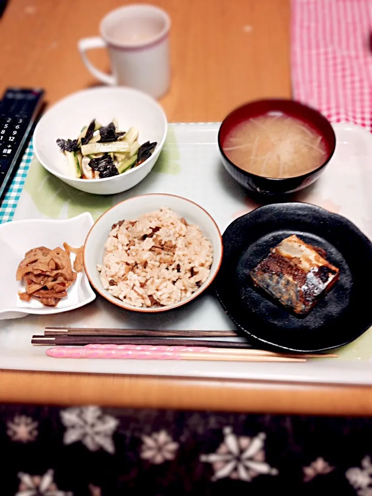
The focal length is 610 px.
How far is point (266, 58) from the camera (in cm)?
79.3
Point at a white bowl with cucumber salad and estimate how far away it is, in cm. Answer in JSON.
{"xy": [101, 138], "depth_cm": 59.1}
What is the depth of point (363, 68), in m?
0.774
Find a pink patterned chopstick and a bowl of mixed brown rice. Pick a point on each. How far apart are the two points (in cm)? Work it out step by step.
Pink patterned chopstick: pixel (161, 354), depth ≈ 48.6 cm
Bowl of mixed brown rice: pixel (153, 252), depth ≈ 52.8 cm
Difference in the image plane ≈ 8.2 cm
Depth difference = 52.8 − 48.6 = 4.2 cm
Distance = √(difference in the image plane² + depth difference²) = √(8.2² + 4.2²) = 9.2 cm
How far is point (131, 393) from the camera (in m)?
0.478
